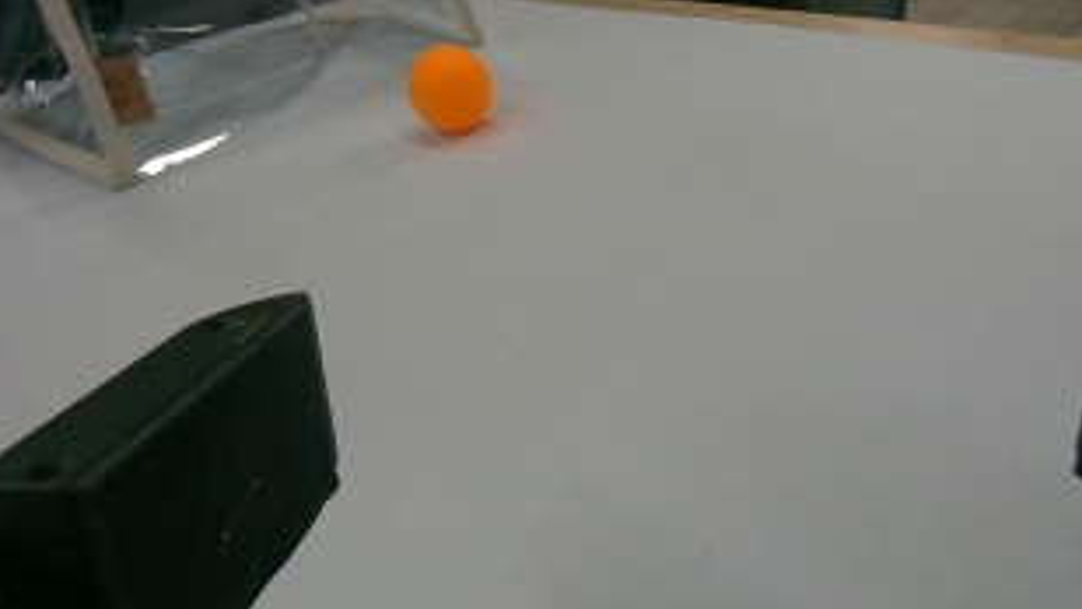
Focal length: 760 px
1. Let's figure out how wide the orange ball @ (446, 85) is.
3.8 cm
2. What is the depth value of the small brown label @ (124, 78)?
35.8 cm
3. What's the depth of the orange ball @ (446, 85) in this frame?
35.8 cm
